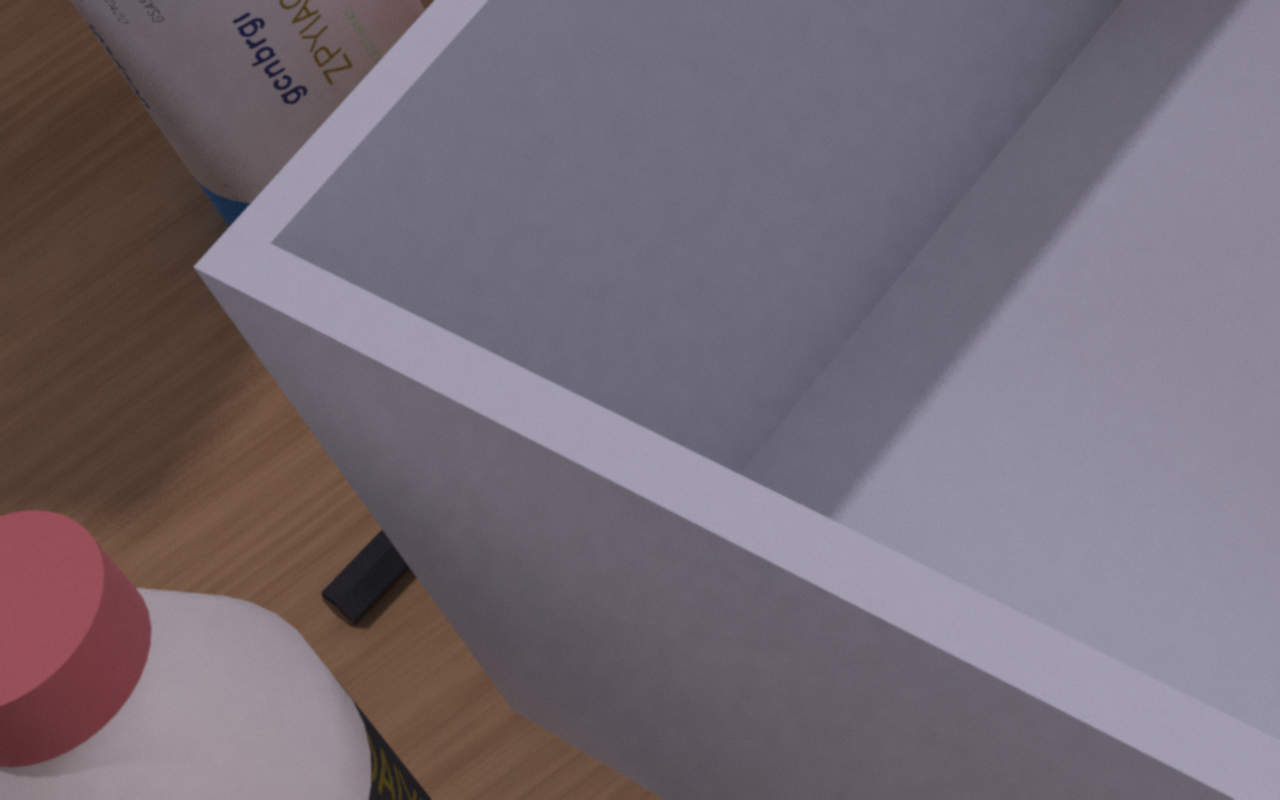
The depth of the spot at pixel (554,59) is 458 mm.
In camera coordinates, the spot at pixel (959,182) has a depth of 546 mm.
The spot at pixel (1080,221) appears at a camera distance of 536 mm.
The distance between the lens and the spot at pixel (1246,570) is 483 mm.
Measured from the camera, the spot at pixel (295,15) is 560 mm away.
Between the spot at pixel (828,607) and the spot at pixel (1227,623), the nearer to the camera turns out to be the spot at pixel (828,607).
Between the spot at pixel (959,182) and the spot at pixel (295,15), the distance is 122 mm.
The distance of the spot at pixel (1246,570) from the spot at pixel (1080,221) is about 80 mm.
